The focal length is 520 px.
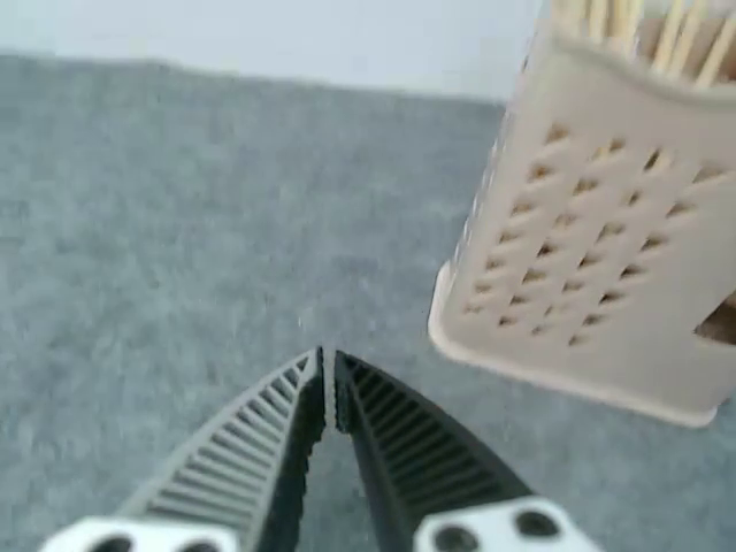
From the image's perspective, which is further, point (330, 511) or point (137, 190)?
point (137, 190)

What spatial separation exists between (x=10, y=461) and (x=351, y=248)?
18.1 centimetres

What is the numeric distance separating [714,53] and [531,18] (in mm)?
253

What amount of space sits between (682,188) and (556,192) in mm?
37

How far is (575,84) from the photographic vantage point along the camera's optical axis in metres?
0.151

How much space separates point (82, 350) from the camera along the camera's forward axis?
22.3cm

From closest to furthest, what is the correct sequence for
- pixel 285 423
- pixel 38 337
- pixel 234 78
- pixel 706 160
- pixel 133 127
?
1. pixel 285 423
2. pixel 706 160
3. pixel 38 337
4. pixel 133 127
5. pixel 234 78

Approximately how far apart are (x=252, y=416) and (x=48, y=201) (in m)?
0.247

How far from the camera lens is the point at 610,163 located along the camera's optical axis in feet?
0.539

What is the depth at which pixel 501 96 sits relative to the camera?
1.505ft

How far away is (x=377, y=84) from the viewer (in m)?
0.441

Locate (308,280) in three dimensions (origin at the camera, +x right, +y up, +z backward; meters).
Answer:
(-0.030, -0.001, -0.272)

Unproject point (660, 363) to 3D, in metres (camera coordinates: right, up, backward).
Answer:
(0.126, -0.037, -0.223)

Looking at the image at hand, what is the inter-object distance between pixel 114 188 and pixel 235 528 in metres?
0.271

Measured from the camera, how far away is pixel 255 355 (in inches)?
9.24

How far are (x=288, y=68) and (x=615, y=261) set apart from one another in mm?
327

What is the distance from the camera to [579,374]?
9.47 inches

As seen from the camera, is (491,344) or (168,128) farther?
(168,128)

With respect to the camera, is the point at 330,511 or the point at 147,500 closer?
the point at 147,500

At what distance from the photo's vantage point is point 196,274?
263 mm

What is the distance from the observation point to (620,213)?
0.176 meters

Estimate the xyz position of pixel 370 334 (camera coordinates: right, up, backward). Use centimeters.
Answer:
(0.2, -2.8, -25.4)

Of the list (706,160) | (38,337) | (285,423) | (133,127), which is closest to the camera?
(285,423)
